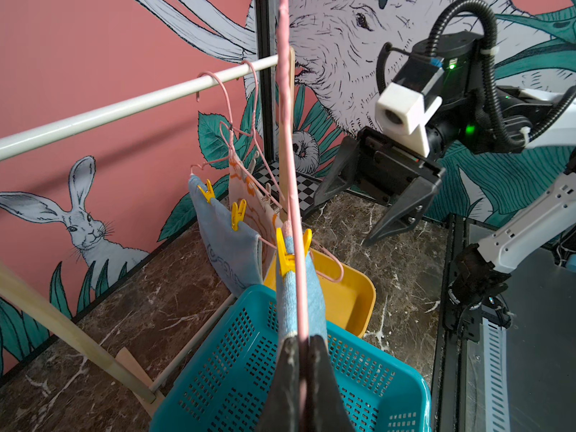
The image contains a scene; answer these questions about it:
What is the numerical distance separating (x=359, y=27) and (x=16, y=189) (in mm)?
846

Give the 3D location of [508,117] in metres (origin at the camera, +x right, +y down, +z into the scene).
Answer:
(0.250, -0.104, 0.259)

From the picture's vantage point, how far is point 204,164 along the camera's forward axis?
0.752m

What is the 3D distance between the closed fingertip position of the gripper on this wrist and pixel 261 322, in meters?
0.467

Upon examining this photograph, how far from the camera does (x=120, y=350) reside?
0.509 metres

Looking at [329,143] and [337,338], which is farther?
[329,143]

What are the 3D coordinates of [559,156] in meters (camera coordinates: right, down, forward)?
(0.699, -0.144, 0.584)

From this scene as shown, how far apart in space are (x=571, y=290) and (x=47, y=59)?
1.238 meters

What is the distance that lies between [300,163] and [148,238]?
0.619 metres

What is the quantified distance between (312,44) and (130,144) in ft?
1.993

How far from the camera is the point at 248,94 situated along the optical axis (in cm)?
85.9

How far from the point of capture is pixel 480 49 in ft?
0.704

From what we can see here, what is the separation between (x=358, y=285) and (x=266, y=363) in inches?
10.28

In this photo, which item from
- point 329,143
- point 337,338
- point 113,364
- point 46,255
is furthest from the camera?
point 329,143

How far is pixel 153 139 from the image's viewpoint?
619 mm

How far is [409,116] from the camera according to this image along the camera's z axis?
183 mm

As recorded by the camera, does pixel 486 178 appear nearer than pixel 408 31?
No

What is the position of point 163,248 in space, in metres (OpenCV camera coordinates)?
(-0.357, 0.088, 0.723)

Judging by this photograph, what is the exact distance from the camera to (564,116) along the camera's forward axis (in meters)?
0.264

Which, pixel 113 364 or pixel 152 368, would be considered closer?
pixel 113 364

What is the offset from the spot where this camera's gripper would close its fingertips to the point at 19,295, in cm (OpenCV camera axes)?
(-23.4, 1.5, 12.4)

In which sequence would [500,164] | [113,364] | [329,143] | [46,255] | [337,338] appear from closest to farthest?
[113,364] < [337,338] < [46,255] < [500,164] < [329,143]

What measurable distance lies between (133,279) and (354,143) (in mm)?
626

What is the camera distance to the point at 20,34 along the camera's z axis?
15.18 inches

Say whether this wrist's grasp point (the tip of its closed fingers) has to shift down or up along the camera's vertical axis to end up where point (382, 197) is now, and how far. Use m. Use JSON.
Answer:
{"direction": "up", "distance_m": 0.068}

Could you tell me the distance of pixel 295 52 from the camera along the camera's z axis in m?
0.812

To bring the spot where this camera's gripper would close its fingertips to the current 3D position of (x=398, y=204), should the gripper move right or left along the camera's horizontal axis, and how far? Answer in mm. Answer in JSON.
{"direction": "right", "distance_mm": 105}
